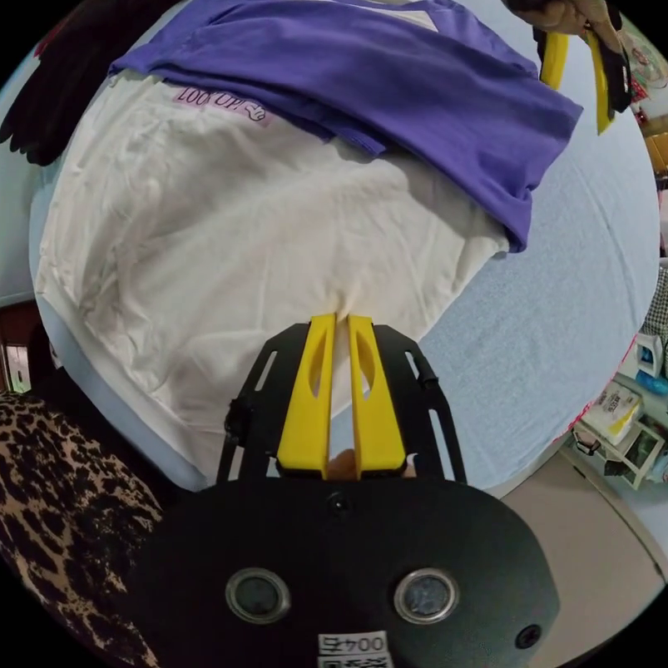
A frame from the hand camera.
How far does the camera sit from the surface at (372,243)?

Approx. 0.184 metres.

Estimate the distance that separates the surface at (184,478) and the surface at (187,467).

Approx. 0.039 metres.

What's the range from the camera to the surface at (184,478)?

Approx. 0.280 metres.

